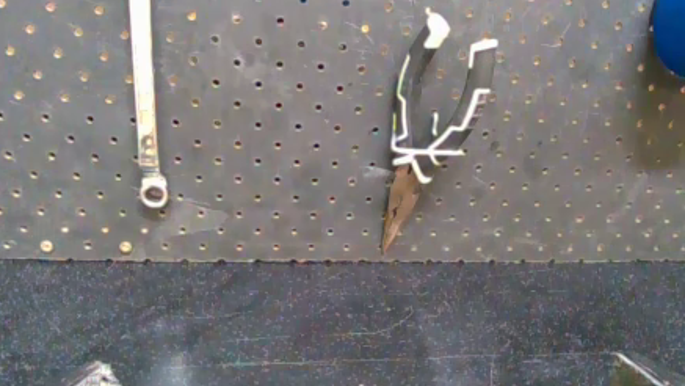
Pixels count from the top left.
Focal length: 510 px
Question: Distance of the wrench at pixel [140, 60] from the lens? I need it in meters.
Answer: Its depth is about 0.305 m.

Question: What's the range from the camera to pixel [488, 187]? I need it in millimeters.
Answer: I'd say 372 mm.

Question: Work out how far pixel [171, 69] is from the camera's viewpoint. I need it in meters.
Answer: 0.314 m, roughly.

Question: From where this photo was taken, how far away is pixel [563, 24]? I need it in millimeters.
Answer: 329 mm from the camera.

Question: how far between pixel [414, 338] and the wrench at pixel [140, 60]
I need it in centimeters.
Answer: approx 23.9 cm

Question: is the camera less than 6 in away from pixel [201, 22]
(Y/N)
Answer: N

